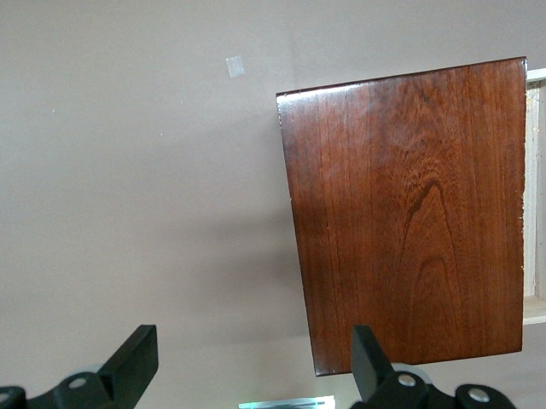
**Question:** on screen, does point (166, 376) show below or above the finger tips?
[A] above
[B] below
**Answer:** [B] below

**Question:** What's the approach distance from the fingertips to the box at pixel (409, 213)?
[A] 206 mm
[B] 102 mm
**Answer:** [A] 206 mm

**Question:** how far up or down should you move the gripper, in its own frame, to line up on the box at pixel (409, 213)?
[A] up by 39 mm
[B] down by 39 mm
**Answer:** [A] up by 39 mm

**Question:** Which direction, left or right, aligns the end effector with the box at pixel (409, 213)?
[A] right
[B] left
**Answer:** [A] right

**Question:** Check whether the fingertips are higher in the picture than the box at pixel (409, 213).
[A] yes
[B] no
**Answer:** [B] no

